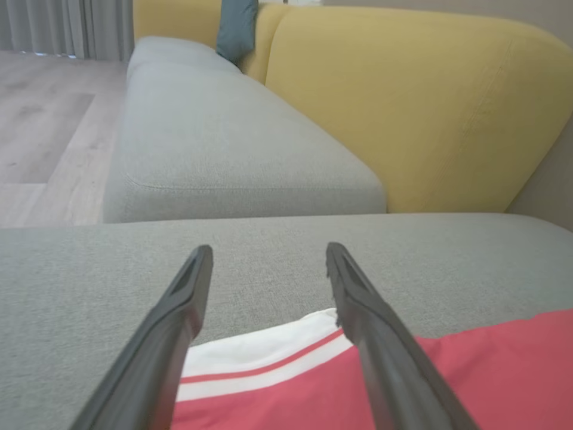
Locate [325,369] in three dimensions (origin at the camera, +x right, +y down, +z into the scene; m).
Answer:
(0.025, 0.098, 0.181)

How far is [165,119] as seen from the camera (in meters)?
0.63

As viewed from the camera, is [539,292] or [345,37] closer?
[539,292]

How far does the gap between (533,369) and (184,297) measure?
0.891ft

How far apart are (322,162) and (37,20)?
345.7cm

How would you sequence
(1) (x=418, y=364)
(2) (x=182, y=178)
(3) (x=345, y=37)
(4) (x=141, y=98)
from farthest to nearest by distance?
(3) (x=345, y=37), (4) (x=141, y=98), (2) (x=182, y=178), (1) (x=418, y=364)

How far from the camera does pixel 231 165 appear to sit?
52.4 centimetres

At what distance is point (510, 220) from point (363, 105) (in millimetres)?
435

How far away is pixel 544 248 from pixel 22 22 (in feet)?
12.81

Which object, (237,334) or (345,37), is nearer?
(237,334)

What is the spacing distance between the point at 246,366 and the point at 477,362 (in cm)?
17.6

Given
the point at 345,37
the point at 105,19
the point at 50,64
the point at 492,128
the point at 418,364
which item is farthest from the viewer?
the point at 105,19

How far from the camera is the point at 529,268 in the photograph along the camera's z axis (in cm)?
38.3

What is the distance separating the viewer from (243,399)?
16.1cm

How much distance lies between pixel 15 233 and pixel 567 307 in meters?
0.59

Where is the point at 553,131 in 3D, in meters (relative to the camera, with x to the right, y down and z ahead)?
(0.557, -0.174, 0.628)

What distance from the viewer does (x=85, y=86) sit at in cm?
198.5

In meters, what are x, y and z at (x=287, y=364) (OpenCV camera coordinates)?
(0.001, 0.096, 0.182)

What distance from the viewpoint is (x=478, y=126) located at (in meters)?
0.56

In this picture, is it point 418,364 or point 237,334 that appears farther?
point 237,334

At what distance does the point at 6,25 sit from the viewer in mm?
2432

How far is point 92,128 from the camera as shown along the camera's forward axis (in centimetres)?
140.3

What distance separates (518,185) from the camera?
699mm
